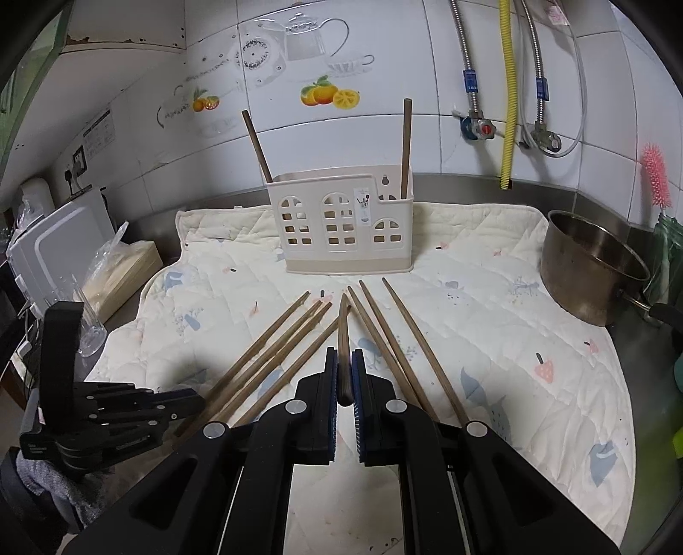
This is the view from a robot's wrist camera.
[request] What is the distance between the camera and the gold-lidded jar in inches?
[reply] gold-lidded jar not found
[request] How far does pixel 392,323 sit from the utensil holder at 341,229 in inches?
[reply] 5.5 in
